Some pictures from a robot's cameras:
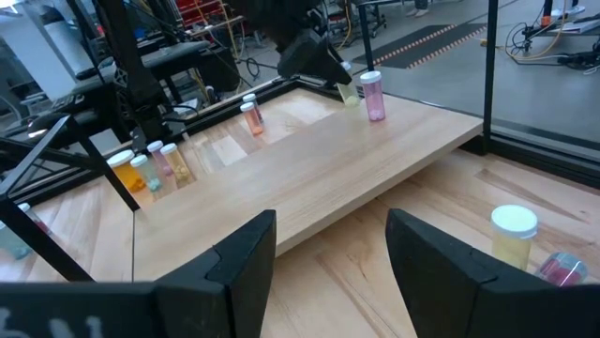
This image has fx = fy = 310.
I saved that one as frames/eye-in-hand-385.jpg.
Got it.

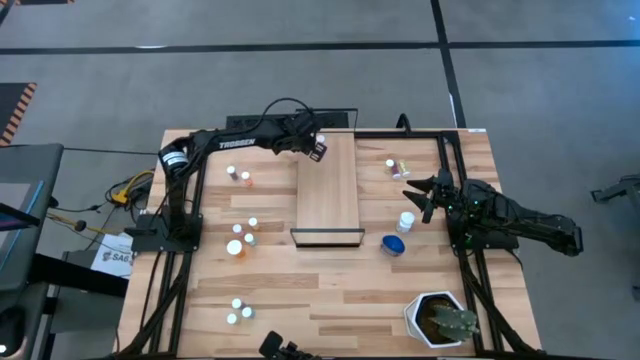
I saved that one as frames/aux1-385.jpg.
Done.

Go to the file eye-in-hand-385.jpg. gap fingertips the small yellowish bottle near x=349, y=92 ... 36.0 centimetres
